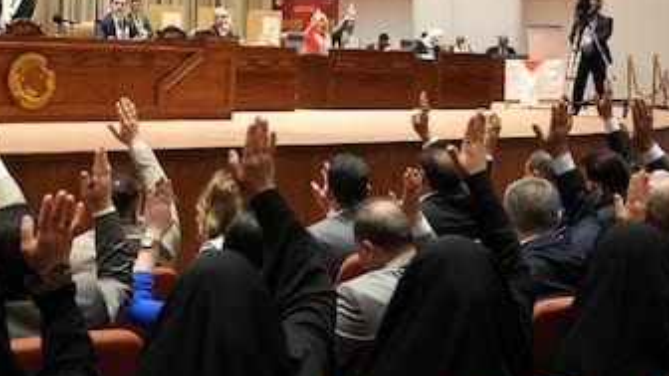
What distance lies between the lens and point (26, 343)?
7.61ft

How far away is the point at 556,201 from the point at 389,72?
357 inches

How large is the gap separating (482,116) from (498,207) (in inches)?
11.3

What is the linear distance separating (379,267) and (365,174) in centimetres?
101

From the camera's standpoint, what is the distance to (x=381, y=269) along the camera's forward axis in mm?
2861

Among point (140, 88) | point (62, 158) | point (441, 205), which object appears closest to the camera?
point (441, 205)

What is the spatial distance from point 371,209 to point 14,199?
96cm

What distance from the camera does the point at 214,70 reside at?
359 inches

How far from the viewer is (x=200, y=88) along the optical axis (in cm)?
901

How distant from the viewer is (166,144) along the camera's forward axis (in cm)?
648

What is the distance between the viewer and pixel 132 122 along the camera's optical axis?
384cm

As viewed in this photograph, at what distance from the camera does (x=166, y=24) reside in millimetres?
9768

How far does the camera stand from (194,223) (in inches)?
243

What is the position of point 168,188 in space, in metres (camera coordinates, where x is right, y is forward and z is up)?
(-0.45, 3.17, 0.00)

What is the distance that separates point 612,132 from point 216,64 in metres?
4.51

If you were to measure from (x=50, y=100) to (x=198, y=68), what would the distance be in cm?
141

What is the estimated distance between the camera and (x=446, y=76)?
521 inches

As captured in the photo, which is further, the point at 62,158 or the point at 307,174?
the point at 307,174

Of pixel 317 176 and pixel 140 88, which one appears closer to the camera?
pixel 317 176

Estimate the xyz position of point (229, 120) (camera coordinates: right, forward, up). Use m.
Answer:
(-0.83, 9.22, 0.53)

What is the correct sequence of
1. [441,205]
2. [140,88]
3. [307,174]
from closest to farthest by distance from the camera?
[441,205]
[307,174]
[140,88]

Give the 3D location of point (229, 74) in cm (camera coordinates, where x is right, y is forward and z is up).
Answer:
(-83, 926, 90)

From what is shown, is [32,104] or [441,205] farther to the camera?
[32,104]
